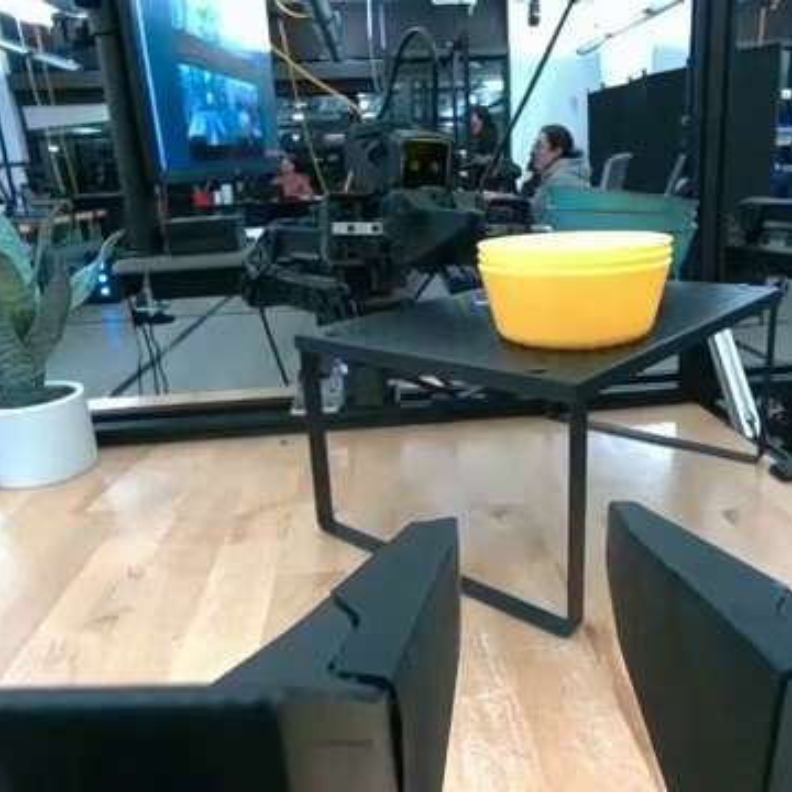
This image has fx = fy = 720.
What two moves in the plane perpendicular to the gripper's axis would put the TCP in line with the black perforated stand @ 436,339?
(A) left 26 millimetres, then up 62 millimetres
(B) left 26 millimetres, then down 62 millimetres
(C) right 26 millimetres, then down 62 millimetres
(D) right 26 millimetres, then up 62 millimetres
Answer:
B
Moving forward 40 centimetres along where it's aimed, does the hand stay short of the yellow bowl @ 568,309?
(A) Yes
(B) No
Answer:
B
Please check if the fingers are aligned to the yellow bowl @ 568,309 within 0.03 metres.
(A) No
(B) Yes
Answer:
A
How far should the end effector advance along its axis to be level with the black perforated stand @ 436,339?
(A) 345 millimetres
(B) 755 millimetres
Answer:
A
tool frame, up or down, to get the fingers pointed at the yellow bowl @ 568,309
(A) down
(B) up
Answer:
A
